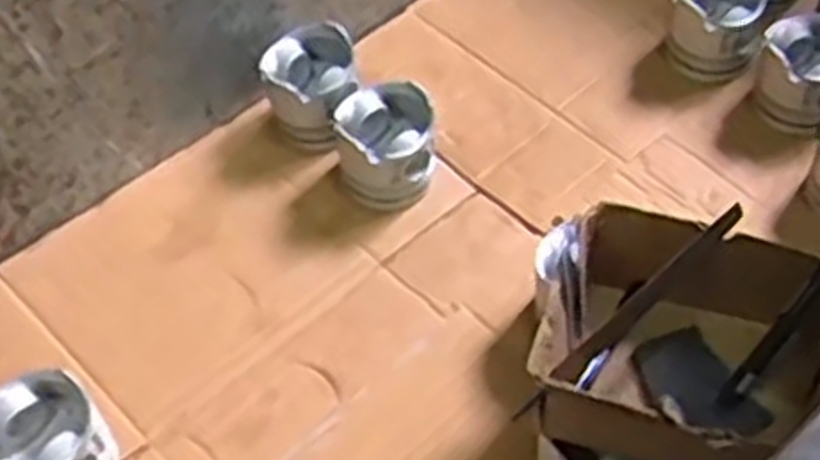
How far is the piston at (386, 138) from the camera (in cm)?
110.4
